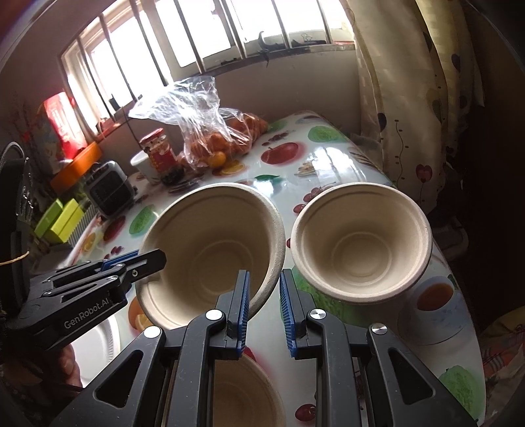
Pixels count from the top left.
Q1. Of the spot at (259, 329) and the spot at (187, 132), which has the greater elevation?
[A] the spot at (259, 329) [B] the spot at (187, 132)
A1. [B] the spot at (187, 132)

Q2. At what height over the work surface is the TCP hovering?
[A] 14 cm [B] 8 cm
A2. [B] 8 cm

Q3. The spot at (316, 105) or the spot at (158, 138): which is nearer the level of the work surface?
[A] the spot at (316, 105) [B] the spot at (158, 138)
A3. [A] the spot at (316, 105)

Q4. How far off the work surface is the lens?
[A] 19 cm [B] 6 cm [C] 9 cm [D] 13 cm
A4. [A] 19 cm

